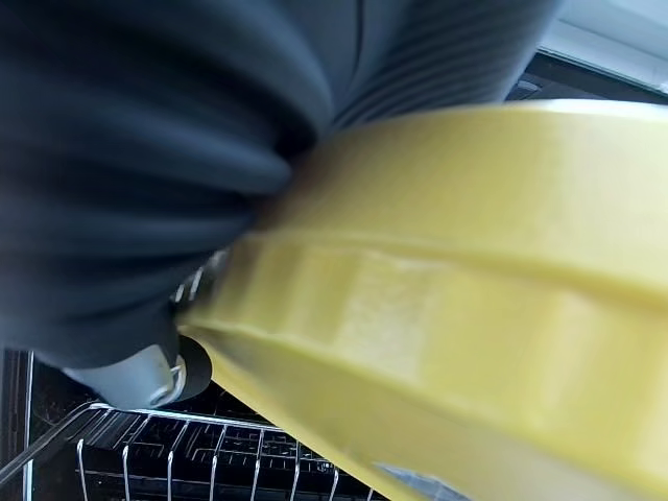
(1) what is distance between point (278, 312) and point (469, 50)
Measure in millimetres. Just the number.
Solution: 67
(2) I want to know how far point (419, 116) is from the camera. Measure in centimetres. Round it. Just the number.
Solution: 7
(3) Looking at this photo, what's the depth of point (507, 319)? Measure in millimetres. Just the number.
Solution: 63
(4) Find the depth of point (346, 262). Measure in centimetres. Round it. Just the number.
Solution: 8
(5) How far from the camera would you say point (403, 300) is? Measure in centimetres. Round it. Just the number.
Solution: 7
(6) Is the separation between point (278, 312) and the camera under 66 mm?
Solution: No.
